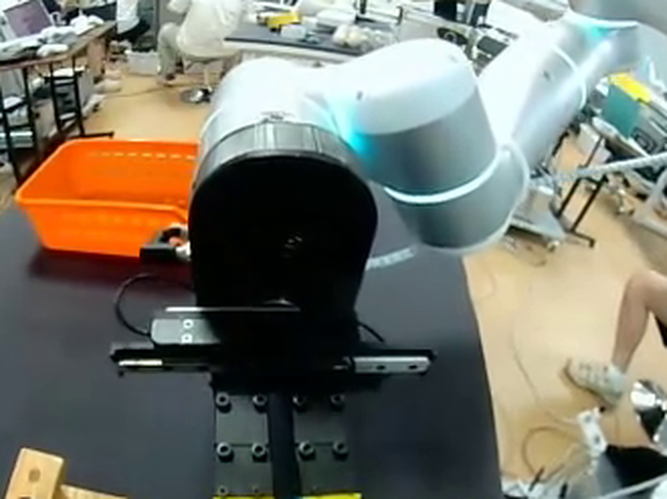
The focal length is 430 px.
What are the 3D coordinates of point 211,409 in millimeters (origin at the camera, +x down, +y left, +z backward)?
(139, 109, -350)

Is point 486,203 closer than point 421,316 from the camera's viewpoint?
Yes

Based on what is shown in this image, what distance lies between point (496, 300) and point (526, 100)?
5.041ft

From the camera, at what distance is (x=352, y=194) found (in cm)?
14.8

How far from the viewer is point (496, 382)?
4.583ft

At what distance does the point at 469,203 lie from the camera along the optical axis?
322 millimetres

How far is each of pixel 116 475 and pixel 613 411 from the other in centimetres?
182.3

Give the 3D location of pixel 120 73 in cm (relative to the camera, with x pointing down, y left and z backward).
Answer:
(-169.2, 181.6, -329.8)

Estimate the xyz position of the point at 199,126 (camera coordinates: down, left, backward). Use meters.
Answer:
(-0.802, 0.806, -2.523)

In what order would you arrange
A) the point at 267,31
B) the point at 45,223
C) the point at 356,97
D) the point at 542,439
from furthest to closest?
the point at 267,31, the point at 542,439, the point at 45,223, the point at 356,97

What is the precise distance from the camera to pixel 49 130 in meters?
2.14

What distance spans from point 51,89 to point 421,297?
2467 millimetres

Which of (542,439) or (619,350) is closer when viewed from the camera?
(542,439)

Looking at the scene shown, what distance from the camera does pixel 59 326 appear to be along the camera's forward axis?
385mm

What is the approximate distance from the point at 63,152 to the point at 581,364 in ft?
5.82

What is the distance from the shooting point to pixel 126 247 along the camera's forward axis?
1.526 ft

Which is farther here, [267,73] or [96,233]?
[96,233]

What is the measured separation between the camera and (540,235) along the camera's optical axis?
2238 millimetres

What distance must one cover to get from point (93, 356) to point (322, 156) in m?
0.35

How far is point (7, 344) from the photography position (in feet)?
1.16

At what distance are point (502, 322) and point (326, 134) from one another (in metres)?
1.67

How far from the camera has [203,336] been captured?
0.522ft

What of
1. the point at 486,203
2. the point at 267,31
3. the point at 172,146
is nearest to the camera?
the point at 486,203
